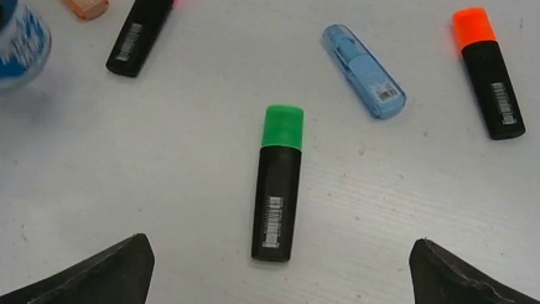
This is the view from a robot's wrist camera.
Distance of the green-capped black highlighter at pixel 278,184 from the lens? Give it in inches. 12.0 inches
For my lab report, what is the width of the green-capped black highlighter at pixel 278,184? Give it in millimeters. 26 millimeters
